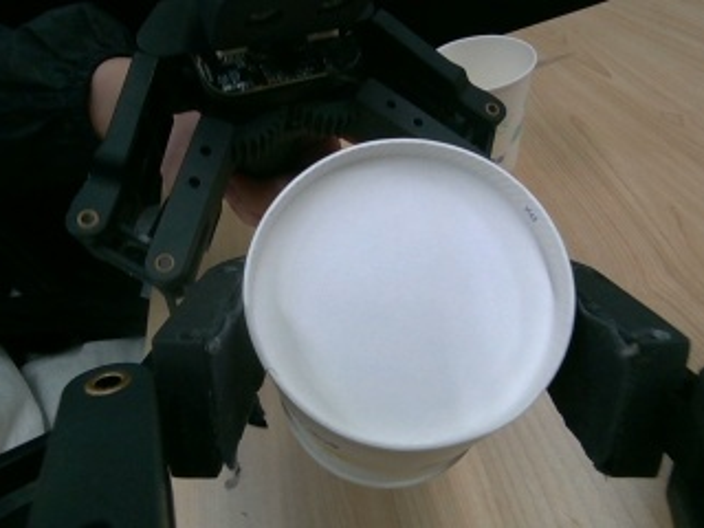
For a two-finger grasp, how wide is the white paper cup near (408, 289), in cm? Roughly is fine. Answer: Approx. 5 cm
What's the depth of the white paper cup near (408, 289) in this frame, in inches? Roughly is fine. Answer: Approx. 3 in
